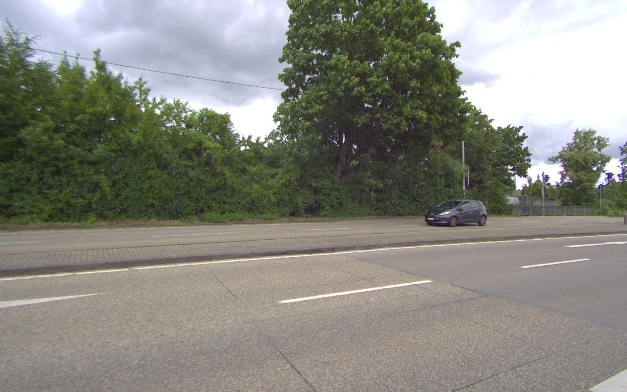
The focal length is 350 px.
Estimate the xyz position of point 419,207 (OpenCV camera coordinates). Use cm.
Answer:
(820, 89, 2701)

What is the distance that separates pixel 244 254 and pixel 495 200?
2957 centimetres

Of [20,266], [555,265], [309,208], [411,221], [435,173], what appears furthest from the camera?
[435,173]

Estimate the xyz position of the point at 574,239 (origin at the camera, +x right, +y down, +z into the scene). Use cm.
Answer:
(983, 157, 1310)

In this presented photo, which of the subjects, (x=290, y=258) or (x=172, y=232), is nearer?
(x=290, y=258)

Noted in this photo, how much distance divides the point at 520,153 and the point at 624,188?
103 ft

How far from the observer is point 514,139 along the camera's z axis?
108 ft

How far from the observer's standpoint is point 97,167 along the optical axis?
15.7m

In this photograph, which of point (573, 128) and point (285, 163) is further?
point (573, 128)

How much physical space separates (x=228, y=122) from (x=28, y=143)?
8680 millimetres

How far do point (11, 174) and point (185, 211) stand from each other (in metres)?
6.82

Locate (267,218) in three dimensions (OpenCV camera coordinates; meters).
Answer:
(-2.47, 1.16, 19.03)

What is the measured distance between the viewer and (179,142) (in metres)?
18.5

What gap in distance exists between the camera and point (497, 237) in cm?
1284

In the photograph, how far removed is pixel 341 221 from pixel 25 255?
13.8 metres

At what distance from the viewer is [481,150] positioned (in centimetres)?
3010

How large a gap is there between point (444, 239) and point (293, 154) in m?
11.0

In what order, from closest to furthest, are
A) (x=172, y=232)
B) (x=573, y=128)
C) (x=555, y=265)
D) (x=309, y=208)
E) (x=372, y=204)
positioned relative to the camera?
1. (x=555, y=265)
2. (x=172, y=232)
3. (x=309, y=208)
4. (x=372, y=204)
5. (x=573, y=128)

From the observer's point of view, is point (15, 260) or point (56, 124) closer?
point (15, 260)

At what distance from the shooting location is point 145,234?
472 inches

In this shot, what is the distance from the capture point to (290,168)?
20346 mm

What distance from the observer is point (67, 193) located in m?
14.7

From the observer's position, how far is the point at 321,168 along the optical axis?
73.7ft
